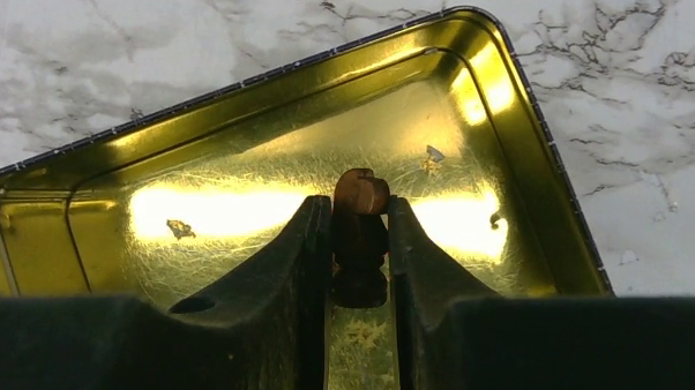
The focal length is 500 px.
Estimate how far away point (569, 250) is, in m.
0.167
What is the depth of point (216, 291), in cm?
7.9
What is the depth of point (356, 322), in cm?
19.3
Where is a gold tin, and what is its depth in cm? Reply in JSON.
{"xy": [136, 210], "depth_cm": 19.4}
